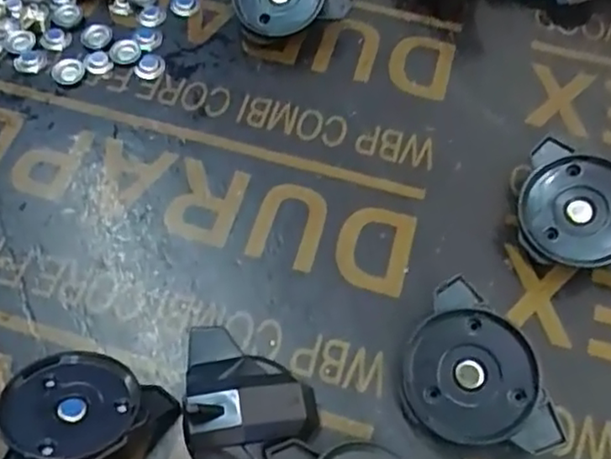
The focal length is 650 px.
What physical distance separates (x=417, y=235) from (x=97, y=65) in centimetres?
16.4

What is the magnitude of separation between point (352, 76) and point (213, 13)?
0.07m

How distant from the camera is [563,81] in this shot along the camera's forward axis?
0.30 m

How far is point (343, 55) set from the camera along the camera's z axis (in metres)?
0.30

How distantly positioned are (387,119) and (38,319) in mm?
166

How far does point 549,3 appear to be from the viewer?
317mm

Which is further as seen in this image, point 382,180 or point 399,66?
point 399,66

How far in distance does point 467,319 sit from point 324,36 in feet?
0.49

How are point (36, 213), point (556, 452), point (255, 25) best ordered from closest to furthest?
point (556, 452)
point (36, 213)
point (255, 25)

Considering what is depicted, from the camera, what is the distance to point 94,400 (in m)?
0.21

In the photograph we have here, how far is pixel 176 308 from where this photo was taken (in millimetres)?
240

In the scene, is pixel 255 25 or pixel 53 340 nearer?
pixel 53 340

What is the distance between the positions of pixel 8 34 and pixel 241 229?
15.1 cm

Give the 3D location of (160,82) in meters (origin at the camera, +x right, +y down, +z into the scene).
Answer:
(-0.066, -0.067, 0.288)

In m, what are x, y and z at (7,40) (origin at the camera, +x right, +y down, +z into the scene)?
(-0.140, -0.089, 0.293)

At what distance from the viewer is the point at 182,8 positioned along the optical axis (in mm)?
307

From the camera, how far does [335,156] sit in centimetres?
27.7

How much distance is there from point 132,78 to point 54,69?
36 millimetres

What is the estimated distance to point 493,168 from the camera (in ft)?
0.91

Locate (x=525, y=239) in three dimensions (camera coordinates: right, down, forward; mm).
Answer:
(84, 4, 253)

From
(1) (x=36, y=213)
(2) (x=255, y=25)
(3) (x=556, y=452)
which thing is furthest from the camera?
(2) (x=255, y=25)

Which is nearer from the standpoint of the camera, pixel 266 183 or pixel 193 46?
pixel 266 183

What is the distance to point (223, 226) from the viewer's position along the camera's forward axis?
258mm
